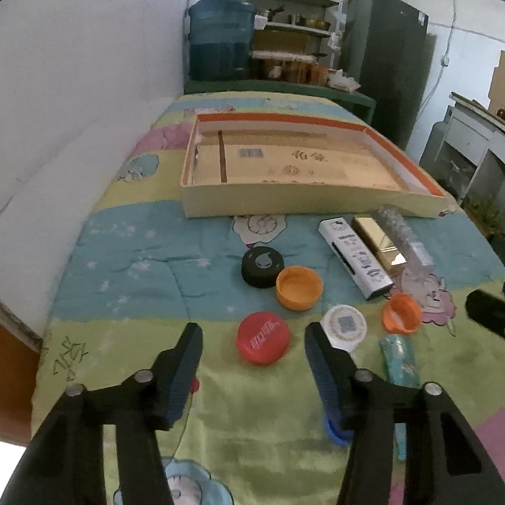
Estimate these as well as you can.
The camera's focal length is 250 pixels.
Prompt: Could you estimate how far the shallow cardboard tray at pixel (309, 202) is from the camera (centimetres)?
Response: 21.1 centimetres.

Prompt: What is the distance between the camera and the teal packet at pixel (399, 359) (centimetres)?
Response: 12.4 centimetres.

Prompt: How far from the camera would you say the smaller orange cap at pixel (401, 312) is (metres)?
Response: 0.150 metres.

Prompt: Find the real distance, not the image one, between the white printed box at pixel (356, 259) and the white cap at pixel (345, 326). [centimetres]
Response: 6.0 centimetres.

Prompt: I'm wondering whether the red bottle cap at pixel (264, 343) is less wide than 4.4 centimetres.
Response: Yes.

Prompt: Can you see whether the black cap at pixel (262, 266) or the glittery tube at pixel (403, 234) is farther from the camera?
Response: The glittery tube.

